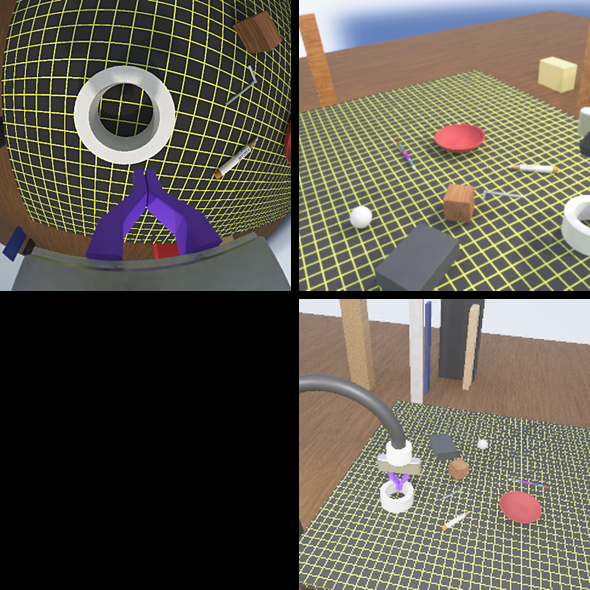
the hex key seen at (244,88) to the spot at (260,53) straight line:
9.0 cm
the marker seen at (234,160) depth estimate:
22.7 cm
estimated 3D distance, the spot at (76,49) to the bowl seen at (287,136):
43.0 cm
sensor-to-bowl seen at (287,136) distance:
21.0 cm
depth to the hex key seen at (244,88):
18.5 cm
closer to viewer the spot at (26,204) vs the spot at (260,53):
the spot at (260,53)
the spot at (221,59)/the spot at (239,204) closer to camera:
the spot at (221,59)
